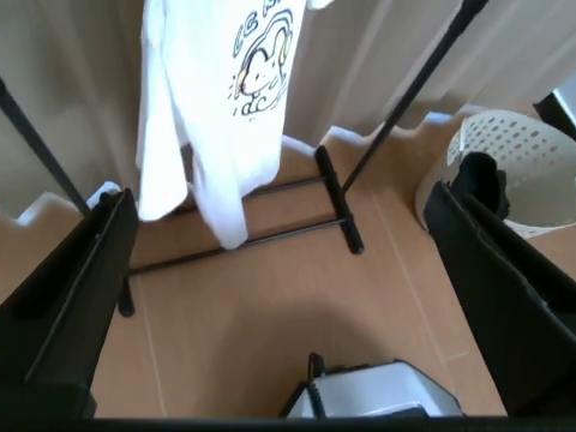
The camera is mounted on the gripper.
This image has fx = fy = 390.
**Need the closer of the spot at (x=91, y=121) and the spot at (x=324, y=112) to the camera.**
The spot at (x=91, y=121).

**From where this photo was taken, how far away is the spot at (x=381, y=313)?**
124.4 centimetres.

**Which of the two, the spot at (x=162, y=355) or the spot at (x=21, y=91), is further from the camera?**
The spot at (x=162, y=355).

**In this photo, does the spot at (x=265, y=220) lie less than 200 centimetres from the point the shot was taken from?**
Yep.

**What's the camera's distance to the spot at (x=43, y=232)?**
116.6 centimetres.

